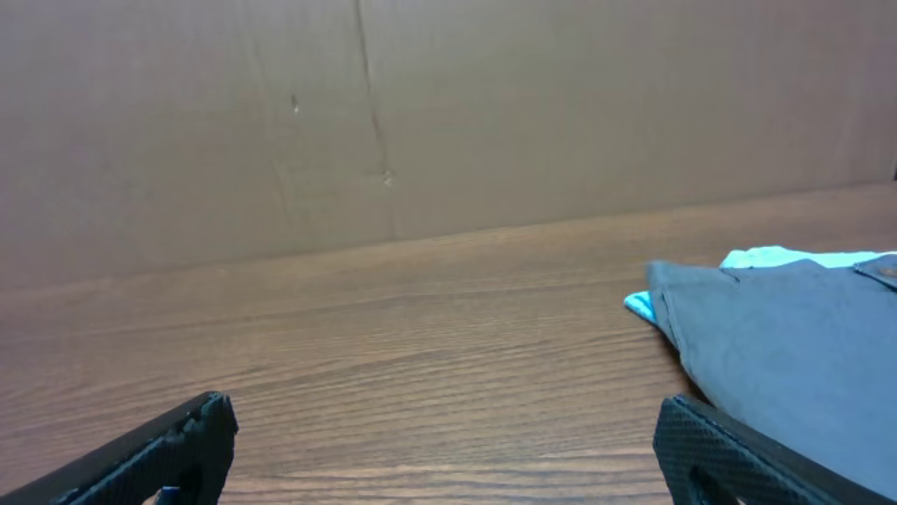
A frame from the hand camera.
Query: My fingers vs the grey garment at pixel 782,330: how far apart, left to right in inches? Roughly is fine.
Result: 9 inches right
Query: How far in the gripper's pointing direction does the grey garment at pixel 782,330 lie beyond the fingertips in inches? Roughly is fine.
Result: 7 inches
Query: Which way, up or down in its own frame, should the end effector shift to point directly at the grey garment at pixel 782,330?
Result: down
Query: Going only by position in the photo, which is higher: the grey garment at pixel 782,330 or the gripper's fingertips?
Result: the grey garment at pixel 782,330
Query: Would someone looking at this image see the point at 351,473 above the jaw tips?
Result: no
